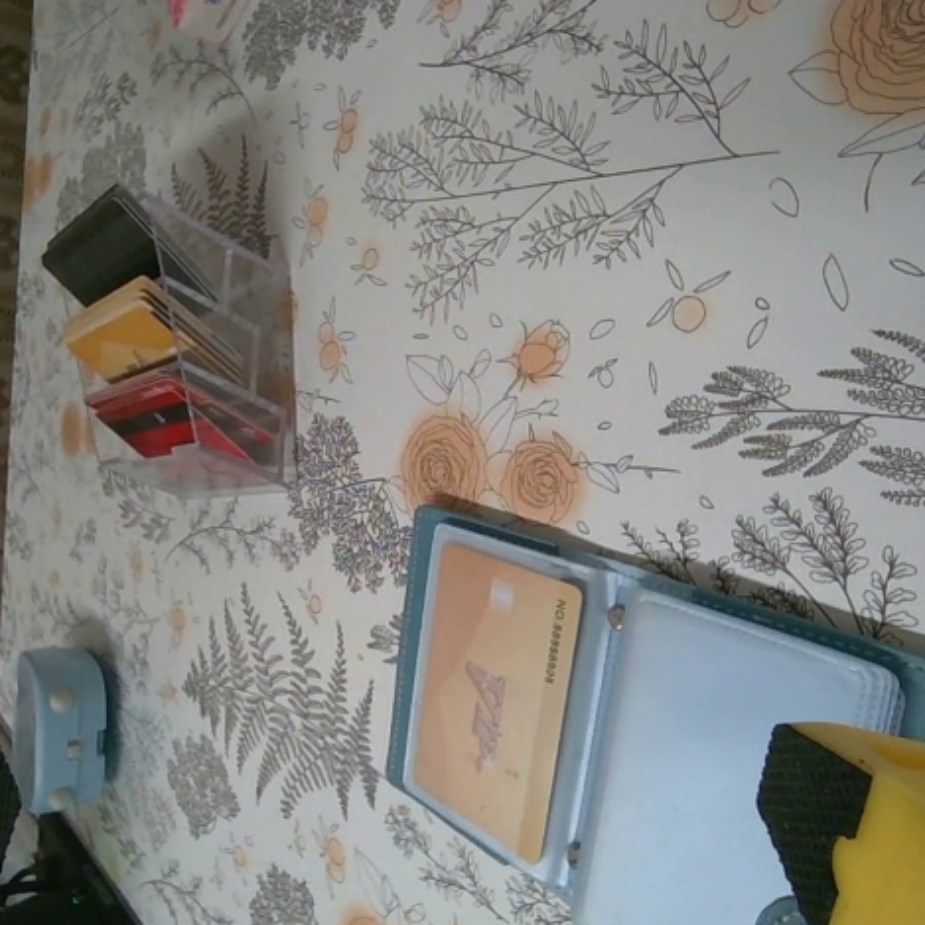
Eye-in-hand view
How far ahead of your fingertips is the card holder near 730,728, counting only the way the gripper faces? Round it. Approximately 0.07 m.
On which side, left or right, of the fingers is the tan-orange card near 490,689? Right.
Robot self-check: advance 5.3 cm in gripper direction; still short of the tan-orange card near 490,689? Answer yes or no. Yes.
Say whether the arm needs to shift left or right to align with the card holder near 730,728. Right.
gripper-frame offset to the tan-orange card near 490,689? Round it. Right by 0.03 m / down by 0.09 m / forward by 0.12 m.
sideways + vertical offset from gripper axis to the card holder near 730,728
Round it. Right by 0.08 m / down by 0.06 m.
